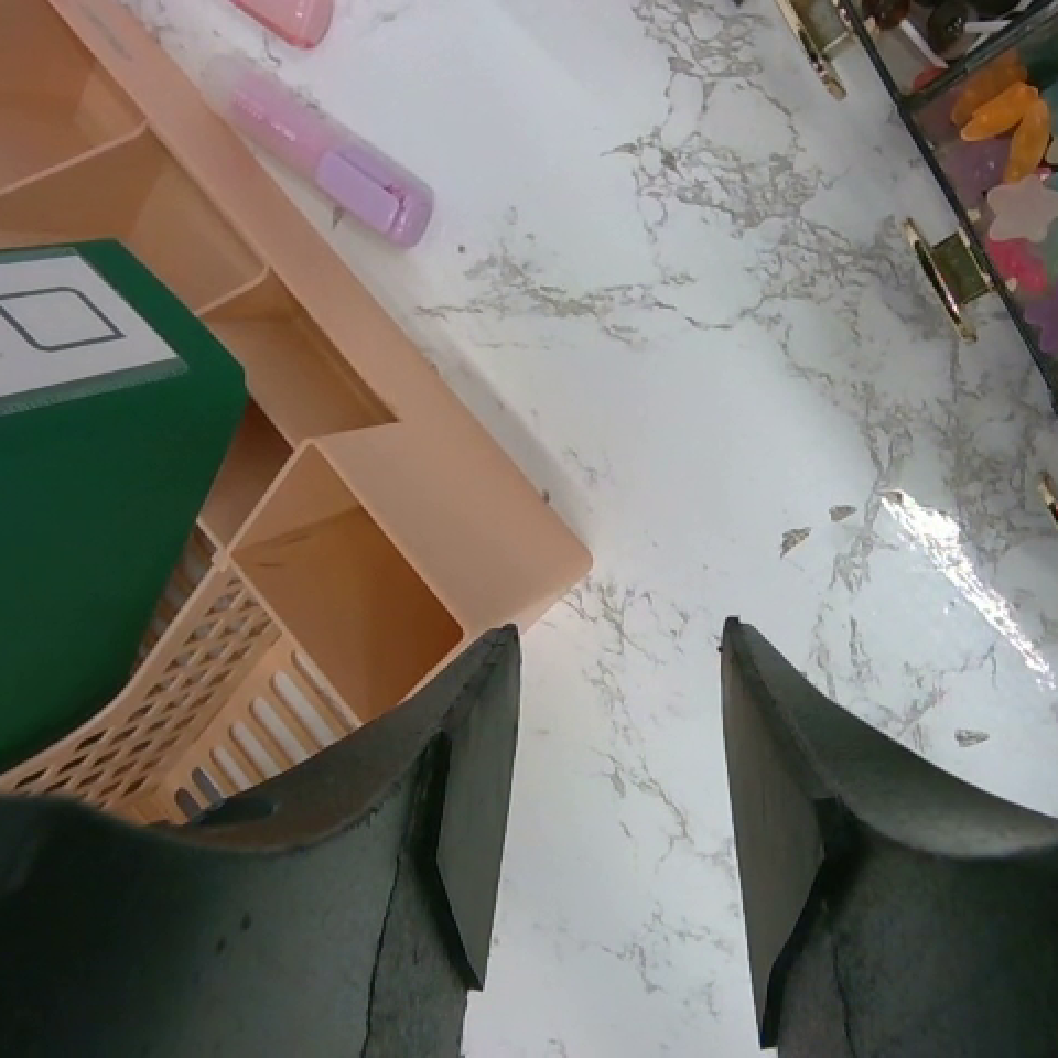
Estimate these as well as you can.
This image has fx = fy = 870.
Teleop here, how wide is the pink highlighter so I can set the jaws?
0.025 m
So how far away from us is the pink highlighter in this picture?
0.333 m
